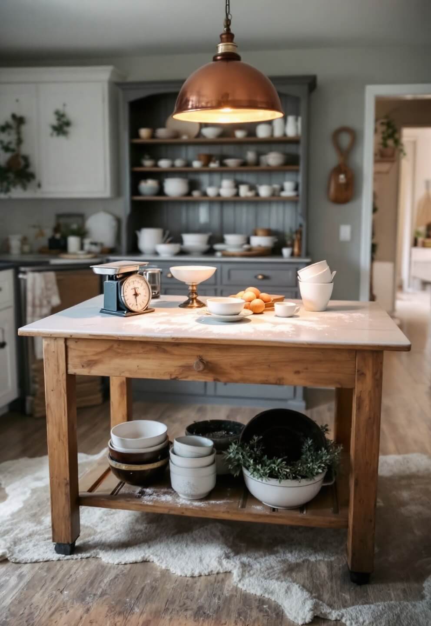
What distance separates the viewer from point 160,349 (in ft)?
7.25

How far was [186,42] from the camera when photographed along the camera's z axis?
173 inches

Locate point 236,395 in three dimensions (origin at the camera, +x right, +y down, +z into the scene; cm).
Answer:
(14, 57, 432)

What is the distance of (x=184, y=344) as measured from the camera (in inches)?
86.6

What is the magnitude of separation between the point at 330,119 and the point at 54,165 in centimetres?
207

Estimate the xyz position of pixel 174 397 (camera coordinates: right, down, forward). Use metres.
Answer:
(-0.29, 0.60, 4.44)

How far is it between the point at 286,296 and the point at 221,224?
0.94 metres

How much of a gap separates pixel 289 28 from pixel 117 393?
267 cm

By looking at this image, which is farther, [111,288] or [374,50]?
[374,50]

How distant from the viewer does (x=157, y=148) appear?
4.85 m

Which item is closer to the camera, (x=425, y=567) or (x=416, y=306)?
(x=425, y=567)

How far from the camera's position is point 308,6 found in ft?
12.0

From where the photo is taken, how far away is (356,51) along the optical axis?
4.51m

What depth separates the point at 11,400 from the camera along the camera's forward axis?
4039 millimetres

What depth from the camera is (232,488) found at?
7.98 feet

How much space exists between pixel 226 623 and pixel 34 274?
2591 millimetres

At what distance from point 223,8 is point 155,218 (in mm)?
1696

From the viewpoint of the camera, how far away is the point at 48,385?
2307 millimetres

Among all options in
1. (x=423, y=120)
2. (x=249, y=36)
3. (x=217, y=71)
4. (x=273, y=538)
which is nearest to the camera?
(x=217, y=71)

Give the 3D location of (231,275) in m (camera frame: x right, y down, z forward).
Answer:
(0.11, -0.25, 4.25)

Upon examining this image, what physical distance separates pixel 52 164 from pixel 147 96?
0.88 m

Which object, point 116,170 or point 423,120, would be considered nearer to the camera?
point 116,170

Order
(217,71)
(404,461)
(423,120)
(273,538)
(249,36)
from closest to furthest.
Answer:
(217,71), (273,538), (404,461), (249,36), (423,120)
